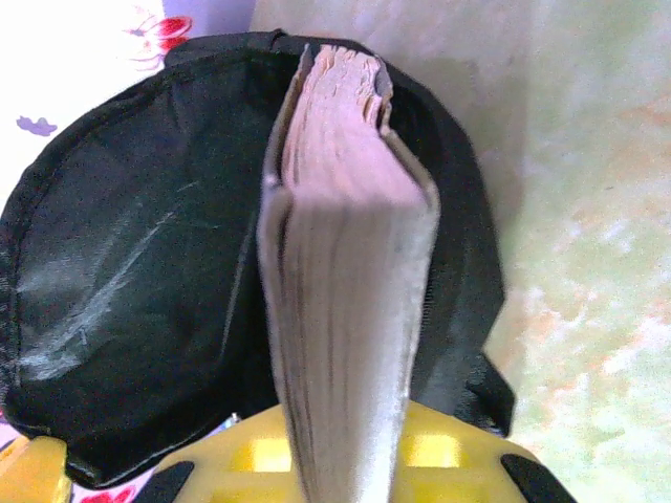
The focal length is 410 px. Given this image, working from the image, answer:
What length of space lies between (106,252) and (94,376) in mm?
72

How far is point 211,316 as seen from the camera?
10.10 inches

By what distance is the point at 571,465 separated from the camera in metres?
0.206

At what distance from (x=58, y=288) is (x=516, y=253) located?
0.235m

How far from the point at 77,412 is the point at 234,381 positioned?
9.0 centimetres

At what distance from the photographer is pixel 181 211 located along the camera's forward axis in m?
0.226

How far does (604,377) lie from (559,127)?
0.389 feet

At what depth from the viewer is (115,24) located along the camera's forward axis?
0.433 meters

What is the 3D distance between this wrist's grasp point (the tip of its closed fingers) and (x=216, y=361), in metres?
0.192

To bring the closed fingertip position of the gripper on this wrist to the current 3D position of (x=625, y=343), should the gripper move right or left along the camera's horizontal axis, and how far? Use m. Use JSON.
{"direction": "right", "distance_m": 0.125}

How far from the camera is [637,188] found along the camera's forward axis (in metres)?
0.167

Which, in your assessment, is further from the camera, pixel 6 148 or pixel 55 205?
pixel 6 148

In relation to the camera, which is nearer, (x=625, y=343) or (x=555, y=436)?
(x=625, y=343)

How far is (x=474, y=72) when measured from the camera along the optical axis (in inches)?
8.84

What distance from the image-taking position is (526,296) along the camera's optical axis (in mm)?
216

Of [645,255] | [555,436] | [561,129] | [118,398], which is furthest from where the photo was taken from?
[118,398]

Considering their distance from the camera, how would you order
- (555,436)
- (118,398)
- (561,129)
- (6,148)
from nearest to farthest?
(561,129) → (555,436) → (118,398) → (6,148)

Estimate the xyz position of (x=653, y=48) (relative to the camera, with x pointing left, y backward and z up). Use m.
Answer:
(-0.122, -0.157, 0.079)

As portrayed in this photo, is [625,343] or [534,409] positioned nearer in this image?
[625,343]

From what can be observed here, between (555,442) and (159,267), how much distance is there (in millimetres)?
235

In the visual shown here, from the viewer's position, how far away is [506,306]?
0.741ft

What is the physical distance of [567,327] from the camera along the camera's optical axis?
199 mm

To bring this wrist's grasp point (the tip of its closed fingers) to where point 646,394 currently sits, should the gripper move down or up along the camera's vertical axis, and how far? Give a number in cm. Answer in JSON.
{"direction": "down", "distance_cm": 2.5}

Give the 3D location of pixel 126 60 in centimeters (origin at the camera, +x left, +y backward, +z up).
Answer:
(24.6, -46.9, 22.3)

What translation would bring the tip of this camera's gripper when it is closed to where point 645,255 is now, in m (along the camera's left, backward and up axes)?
(-0.126, -0.075, 0.035)

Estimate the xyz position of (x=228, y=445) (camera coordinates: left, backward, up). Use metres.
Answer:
(0.019, -0.068, -0.033)

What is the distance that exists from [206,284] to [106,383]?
0.077m
